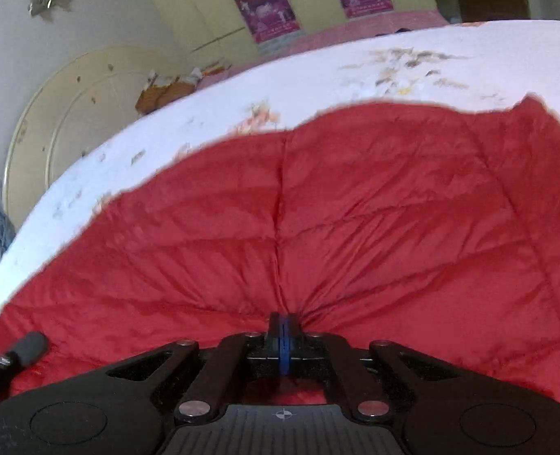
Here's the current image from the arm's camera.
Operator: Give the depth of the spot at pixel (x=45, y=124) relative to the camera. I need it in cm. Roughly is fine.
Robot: 113 cm
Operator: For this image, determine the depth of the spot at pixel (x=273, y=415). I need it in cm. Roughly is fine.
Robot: 5 cm
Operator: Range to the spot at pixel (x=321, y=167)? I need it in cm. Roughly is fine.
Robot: 24 cm
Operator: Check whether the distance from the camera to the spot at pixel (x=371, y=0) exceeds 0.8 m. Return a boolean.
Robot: True
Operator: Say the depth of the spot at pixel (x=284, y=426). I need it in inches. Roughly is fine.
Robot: 2 in
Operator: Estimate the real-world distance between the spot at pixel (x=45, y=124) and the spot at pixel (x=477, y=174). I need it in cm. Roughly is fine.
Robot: 168 cm
